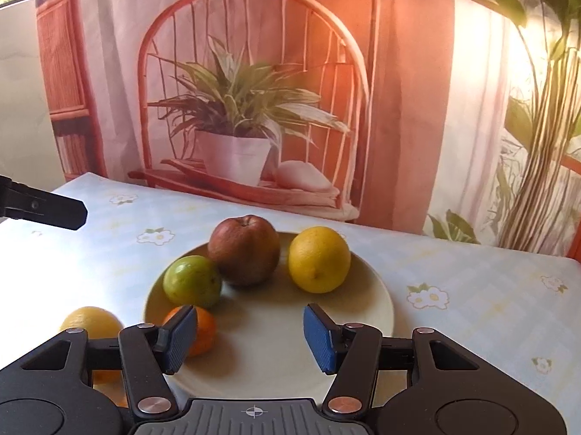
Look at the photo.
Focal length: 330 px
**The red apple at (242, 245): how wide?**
approximately 6.2 cm

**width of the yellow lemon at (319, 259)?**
approximately 5.3 cm

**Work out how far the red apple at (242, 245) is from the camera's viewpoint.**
approximately 26.7 cm

